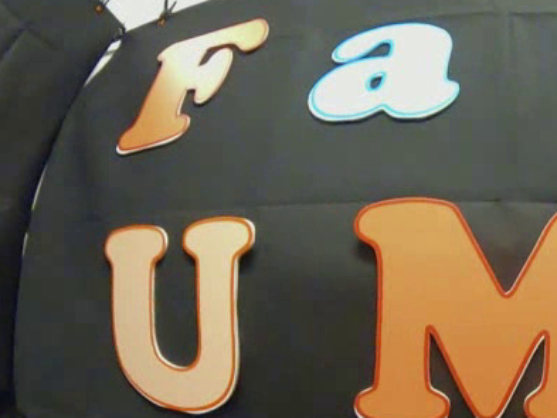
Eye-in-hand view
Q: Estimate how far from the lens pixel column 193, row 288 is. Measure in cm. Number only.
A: 70.6
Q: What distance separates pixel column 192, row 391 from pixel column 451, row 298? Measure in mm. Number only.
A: 437
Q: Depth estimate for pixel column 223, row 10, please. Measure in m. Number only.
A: 0.911
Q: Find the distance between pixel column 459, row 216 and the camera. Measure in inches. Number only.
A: 21.5
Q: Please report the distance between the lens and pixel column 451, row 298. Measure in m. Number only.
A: 0.523
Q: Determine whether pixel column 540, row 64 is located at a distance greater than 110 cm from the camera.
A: Nope.
